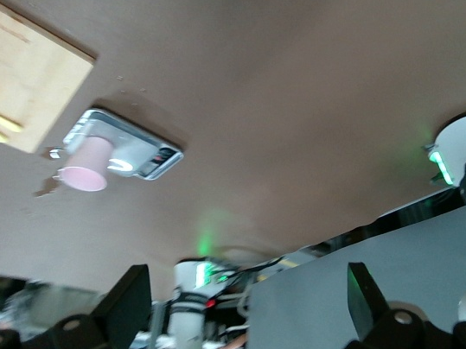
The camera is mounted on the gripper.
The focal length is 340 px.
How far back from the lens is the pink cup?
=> 22.9 inches.
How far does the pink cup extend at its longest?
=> 3.9 inches.
